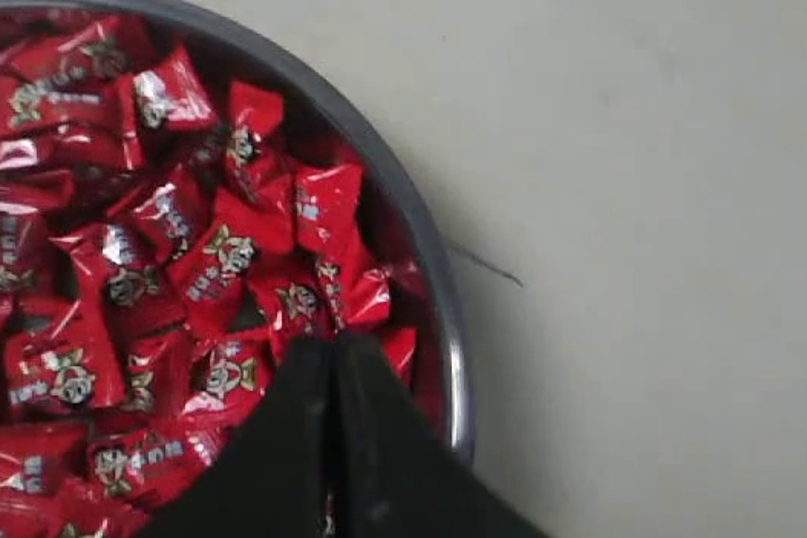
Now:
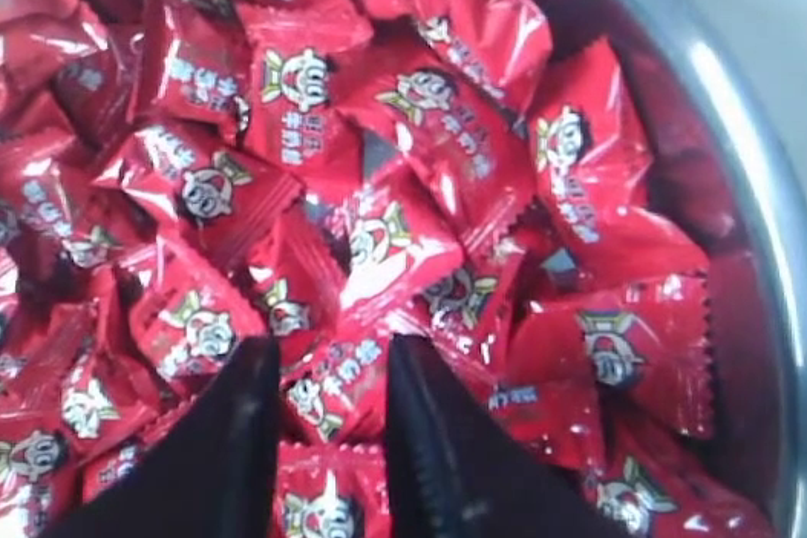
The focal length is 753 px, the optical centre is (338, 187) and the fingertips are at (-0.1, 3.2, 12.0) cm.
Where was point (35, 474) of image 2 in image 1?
out of view
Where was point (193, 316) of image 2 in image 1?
[70, 366]
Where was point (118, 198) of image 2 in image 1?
[57, 258]
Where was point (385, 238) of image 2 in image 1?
[237, 378]
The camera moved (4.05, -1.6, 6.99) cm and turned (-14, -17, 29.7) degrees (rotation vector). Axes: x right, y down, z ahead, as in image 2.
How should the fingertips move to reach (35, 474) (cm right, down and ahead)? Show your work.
Same point in image 1: out of view, so can't triangulate
Estimated depth ≈ 17.0 cm
Right of the camera ≈ -6.7 cm
Down from the camera ≈ 6.4 cm
Offset = (right, down, depth) − fingertips = (-6.7, 6.4, 17.0) − (-0.1, 3.2, 12.0) = (-6.6, 3.2, 5.0) cm
Between the fingers? no
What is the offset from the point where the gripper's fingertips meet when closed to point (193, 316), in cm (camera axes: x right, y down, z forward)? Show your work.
Same point in image 1: (70, 366)
Lens distortion: small
Corrected for the turn = (70, 366) rotated by (14, 17, -29.7) degrees = (368, 227)
Shift in x = 368 − 193 = 175 px
Pixels from centre = 368 − 338 = 30 px
Depth = (focal length × move right − pixels from centre × move ahead) / shift = (753 × 4.05 − 30 × 6.99) / 175 = (3049.65 − 209.7) / 175 = 2839.95 / 175 = 16.2 cm
Right of the camera = (x − centre x) × depth / focal length = (193 − 338) × 16.2 / 753 = -3.1 cm
Down from the camera = (y − centre y) × depth / focal length = (316 − 187) × 16.2 / 753 = 2.8 cm
Offset = (right, down, depth) − fingertips = (-3.1, 2.8, 16.2) − (-0.1, 3.2, 12.0) = (-3.0, -0.4, 4.2) cm
Between the fingers? no
